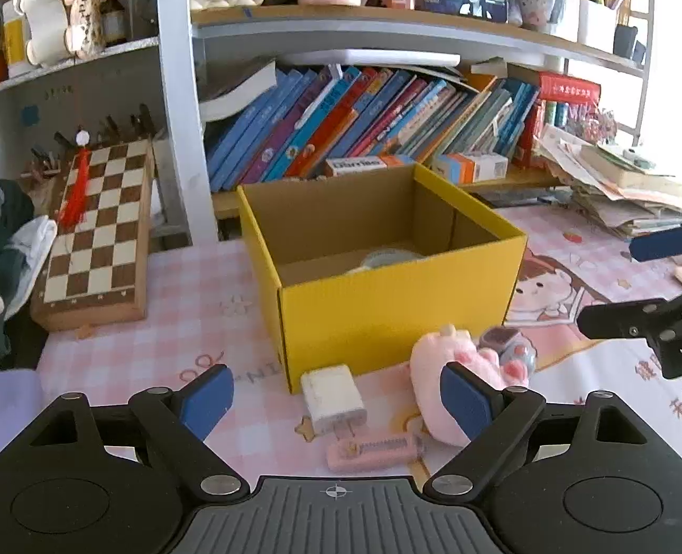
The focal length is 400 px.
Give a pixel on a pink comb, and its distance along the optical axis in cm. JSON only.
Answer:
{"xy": [374, 451], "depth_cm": 27.7}

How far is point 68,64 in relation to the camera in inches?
15.47

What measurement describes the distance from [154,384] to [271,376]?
0.117 m

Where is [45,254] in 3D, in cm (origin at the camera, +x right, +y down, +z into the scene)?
(-36.4, -2.8, 38.5)

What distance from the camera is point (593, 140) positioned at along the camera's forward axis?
0.705m

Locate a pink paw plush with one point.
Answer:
[431,378]

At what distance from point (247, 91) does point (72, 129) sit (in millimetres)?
441

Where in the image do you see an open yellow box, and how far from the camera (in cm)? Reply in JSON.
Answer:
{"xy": [379, 316], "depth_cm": 32.2}

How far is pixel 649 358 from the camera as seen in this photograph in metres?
0.354

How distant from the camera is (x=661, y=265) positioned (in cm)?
51.7

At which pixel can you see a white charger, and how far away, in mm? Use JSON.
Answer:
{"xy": [334, 398], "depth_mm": 306}

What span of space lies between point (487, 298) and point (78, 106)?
0.806 metres

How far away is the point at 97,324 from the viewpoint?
15.67 inches

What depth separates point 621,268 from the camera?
51.2cm

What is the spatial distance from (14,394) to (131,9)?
1.758 feet

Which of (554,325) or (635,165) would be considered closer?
(554,325)

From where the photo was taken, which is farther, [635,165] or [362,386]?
[635,165]

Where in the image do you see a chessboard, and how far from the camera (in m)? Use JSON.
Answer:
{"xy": [99, 232], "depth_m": 0.417}

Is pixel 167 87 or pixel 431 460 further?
pixel 167 87

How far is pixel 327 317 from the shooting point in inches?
11.89

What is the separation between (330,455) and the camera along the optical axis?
0.915 feet

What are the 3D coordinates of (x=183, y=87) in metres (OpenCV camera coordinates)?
(-0.199, -0.240, 0.430)
